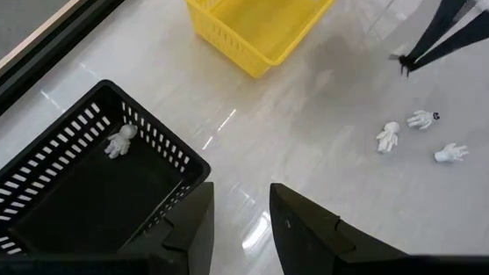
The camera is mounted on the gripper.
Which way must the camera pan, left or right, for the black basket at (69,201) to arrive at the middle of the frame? left
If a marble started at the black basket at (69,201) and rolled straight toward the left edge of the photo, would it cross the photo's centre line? no
